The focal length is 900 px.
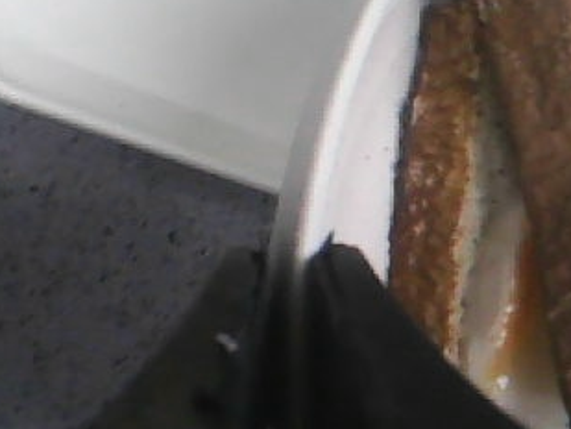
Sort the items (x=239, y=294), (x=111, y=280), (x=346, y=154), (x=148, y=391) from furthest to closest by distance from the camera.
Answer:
(x=111, y=280)
(x=346, y=154)
(x=239, y=294)
(x=148, y=391)

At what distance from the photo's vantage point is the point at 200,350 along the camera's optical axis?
9.4cm

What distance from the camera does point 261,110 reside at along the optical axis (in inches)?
11.71

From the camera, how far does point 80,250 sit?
242 mm

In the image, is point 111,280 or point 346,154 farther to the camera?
point 111,280

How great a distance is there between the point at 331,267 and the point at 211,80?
18.0 centimetres

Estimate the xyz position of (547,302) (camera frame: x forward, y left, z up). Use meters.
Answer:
(0.155, -0.044, -0.014)

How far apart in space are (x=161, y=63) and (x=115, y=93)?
21 mm

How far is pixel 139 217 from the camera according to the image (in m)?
0.257

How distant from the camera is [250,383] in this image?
10.1 cm

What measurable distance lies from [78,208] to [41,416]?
0.172 ft

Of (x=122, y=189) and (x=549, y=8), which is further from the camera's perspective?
(x=122, y=189)

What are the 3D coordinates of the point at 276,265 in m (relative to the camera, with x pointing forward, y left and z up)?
(0.121, 0.001, -0.007)

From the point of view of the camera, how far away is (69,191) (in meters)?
0.242

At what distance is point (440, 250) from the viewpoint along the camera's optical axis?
16.3 cm

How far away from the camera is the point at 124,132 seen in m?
0.246

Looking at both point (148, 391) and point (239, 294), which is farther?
point (239, 294)

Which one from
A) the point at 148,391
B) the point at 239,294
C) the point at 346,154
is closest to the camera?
the point at 148,391

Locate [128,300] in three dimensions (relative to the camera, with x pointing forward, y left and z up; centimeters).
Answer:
(24.9, 4.2, -2.3)

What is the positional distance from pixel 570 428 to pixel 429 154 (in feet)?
0.168

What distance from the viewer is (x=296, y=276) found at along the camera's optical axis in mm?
118

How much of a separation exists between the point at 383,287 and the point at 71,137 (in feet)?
0.516
